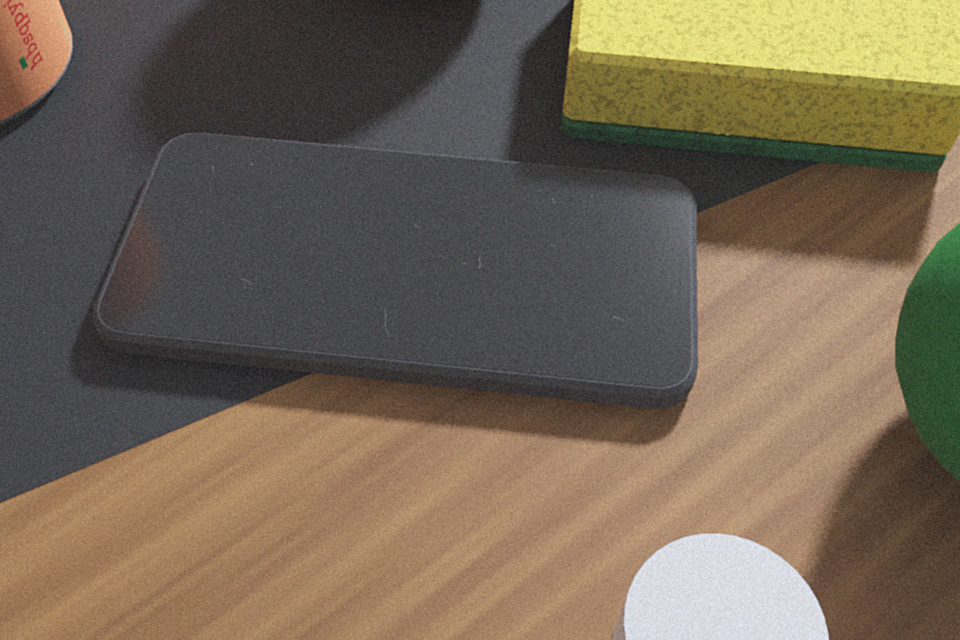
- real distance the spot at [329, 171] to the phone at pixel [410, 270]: 0.04 m
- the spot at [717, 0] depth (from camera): 0.28 m
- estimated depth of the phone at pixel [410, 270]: 0.25 m
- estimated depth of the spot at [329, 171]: 0.27 m
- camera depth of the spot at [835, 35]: 0.27 m
